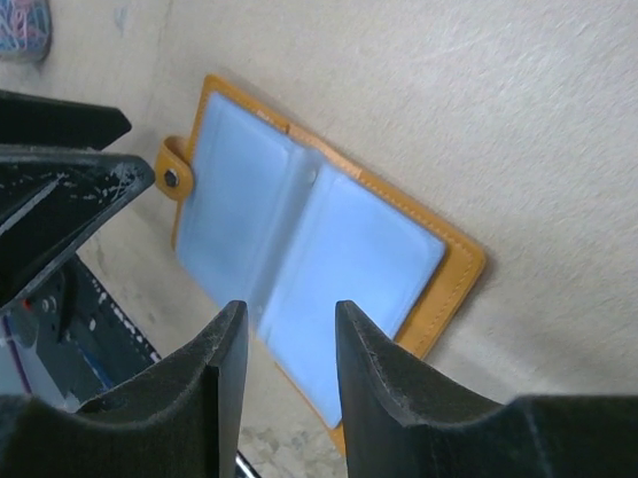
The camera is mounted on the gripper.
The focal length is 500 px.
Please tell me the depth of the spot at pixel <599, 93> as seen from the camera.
14.3cm
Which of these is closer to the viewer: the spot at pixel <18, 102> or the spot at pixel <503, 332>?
the spot at pixel <503, 332>
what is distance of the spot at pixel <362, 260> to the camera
19.1cm
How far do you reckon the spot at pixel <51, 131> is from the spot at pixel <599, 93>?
23.3cm
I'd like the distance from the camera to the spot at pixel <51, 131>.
24.2cm
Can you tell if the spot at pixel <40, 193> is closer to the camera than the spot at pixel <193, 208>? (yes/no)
yes
